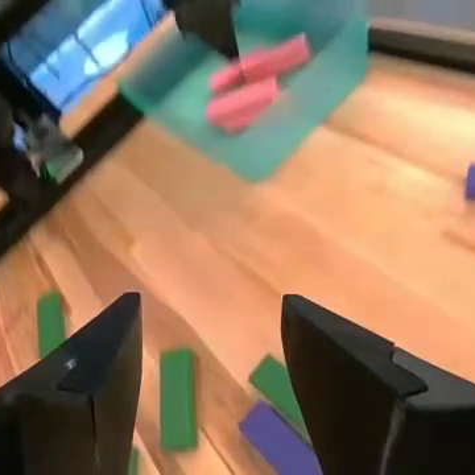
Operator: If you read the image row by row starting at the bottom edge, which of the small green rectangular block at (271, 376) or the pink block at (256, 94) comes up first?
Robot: the small green rectangular block
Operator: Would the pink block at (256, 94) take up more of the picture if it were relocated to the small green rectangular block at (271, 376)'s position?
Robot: yes
